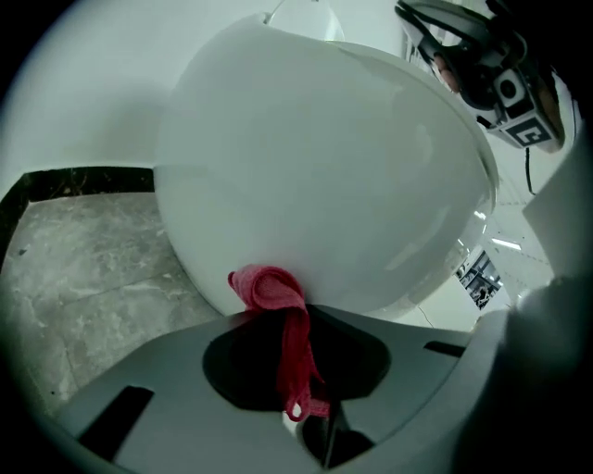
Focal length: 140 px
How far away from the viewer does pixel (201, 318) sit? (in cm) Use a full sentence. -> The range from the camera to pixel (201, 318) is 21.4 centimetres.
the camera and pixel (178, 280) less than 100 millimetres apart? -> No
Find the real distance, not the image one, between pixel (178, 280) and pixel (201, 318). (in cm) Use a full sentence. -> Pixel (178, 280) and pixel (201, 318) sit about 9.9 centimetres from each other.
